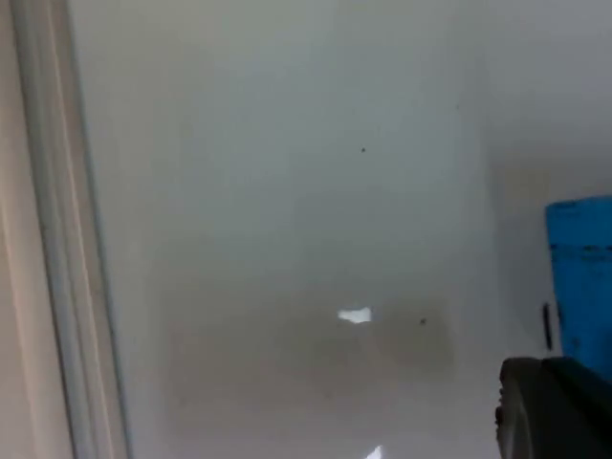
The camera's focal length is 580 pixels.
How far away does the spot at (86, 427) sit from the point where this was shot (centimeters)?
12.9 cm

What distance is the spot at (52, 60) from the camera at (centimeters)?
13.3 cm

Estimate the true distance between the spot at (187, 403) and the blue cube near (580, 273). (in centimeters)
10.0 cm

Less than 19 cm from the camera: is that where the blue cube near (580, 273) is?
yep

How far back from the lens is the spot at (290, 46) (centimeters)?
14.8 cm

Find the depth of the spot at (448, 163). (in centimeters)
15.8 cm

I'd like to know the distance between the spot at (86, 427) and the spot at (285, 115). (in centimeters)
8.6 cm

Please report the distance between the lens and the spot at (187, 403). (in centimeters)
13.5 cm

